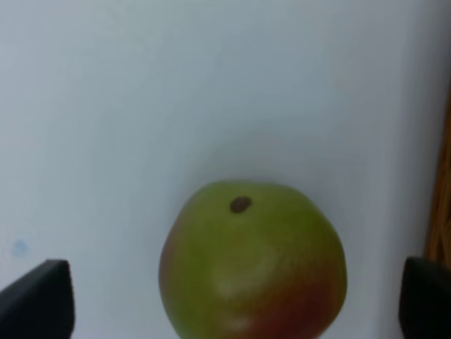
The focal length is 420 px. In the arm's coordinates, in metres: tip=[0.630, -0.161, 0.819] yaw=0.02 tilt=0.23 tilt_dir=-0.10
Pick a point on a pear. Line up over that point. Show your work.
Pear: pixel (253, 260)
Where the gripper would land: (219, 230)
Offset right in the image: about 0.009 m
Offset up in the image: about -0.006 m
Image right, in the arm's axes = (cos(yaw), sin(yaw)) = (cos(0.02), sin(0.02)) = (1.000, 0.020)
Image up, in the arm's axes = (-sin(yaw), cos(yaw)) = (-0.020, 1.000)
Move = offset right * image right + offset up * image up = 0.009 * (1.000, 0.020) + (-0.006) * (-0.020, 1.000) = (0.009, -0.006) m
New position = tip + move = (0.630, -0.161) + (0.009, -0.006) = (0.639, -0.167) m
Distance to move = sqrt(0.009^2 + (-0.006)^2) = 0.011 m
Lined up to begin with (within 0.02 m)? 0.011 < 0.02, so yes
